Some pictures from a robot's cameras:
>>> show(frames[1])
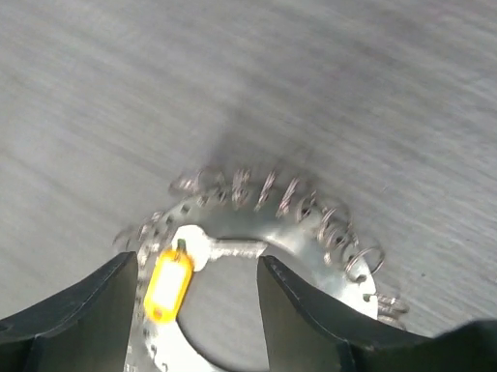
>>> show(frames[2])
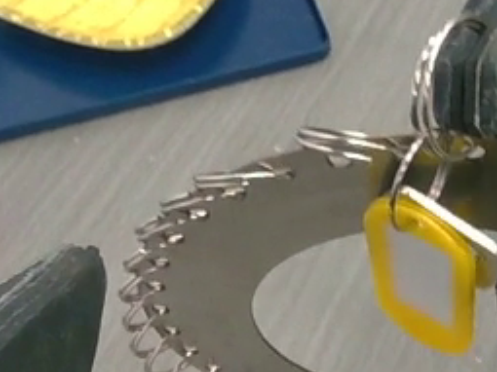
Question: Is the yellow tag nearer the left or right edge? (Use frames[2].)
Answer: Right

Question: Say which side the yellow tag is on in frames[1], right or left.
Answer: Left

